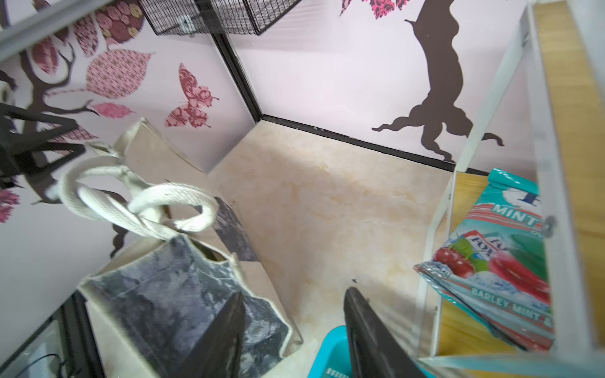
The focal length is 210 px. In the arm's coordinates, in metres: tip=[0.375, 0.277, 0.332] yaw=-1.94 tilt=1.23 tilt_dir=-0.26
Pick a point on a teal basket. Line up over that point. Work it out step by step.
Teal basket: at (332, 361)
Going straight down, the gripper lands at: (346, 356)
Offset right in the image ≈ -0.017 m
Offset up in the image ≈ -0.004 m
Image right, in the arm's axes = (cos(yaw), sin(yaw)) = (cos(-1.94), sin(-1.94)) = (-0.361, -0.933)
Image up, in the arm's axes = (-sin(yaw), cos(yaw)) = (0.933, -0.361)
Move = offset right * image right + offset up * image up = -0.017 * (-0.361, -0.933) + (-0.004) * (0.933, -0.361) = (0.002, 0.017) m
Goal = tip + move = (0.375, 0.277) + (0.002, 0.017) = (0.377, 0.294) m
Length of the move = sqrt(0.002^2 + 0.017^2) = 0.017 m
Lined up already (within 0.02 m)? 0.017 < 0.02, so yes
